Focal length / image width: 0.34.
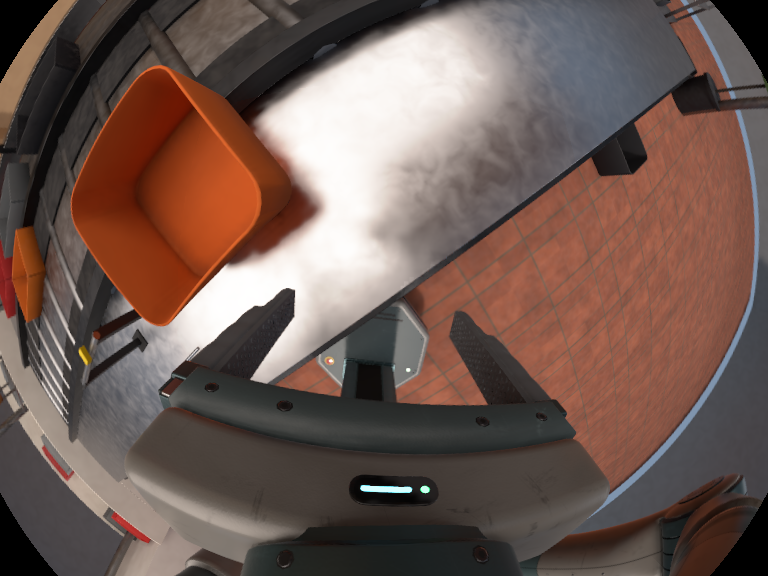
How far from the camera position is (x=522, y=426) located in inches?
2.62

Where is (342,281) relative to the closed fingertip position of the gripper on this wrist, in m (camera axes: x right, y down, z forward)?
(-0.078, -0.034, 0.331)

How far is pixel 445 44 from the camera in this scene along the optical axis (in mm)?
396

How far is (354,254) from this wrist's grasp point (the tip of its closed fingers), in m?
0.333

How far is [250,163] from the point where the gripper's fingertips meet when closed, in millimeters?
237

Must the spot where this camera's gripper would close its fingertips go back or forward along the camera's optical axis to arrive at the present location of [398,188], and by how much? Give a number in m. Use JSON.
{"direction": "forward", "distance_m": 0.284}

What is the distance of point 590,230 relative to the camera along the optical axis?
1384mm

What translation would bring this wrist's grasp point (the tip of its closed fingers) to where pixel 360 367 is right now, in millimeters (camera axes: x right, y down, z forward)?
(-105, 360, 1007)

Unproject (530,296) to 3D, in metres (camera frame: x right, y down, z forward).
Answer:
(0.934, 0.054, 1.493)

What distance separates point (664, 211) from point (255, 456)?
9.918ft

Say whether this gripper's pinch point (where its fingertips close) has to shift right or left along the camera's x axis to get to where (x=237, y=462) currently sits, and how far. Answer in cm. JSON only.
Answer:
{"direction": "left", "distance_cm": 2.4}

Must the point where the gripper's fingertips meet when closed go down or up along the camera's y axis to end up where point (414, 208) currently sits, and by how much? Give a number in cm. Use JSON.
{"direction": "up", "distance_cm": 17.9}

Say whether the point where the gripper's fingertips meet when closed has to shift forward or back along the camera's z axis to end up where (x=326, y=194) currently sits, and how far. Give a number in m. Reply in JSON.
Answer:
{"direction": "forward", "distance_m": 0.281}

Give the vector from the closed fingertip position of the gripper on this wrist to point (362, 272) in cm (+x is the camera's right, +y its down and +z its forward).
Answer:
(-3.7, -5.3, 32.8)

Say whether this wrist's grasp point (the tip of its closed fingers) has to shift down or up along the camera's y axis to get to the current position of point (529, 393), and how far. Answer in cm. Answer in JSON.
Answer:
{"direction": "down", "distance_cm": 2.7}

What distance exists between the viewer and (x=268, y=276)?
529 mm

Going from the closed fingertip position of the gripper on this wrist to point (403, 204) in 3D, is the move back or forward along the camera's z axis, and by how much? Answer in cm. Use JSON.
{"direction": "forward", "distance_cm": 29.3}

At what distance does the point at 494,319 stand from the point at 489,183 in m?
1.205

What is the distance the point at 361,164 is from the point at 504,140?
315 millimetres

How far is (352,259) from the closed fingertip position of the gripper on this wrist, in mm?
334
